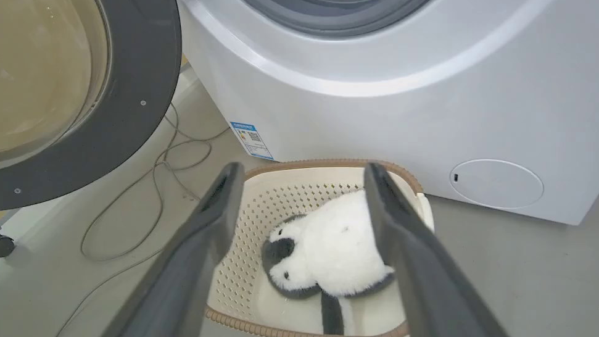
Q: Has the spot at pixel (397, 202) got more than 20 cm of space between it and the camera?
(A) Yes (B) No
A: B
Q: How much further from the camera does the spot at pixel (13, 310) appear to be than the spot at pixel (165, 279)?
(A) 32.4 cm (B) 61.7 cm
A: B
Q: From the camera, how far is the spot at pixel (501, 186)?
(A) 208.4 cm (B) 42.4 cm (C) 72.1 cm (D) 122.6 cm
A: B
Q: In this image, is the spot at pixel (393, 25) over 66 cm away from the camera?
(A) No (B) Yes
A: A
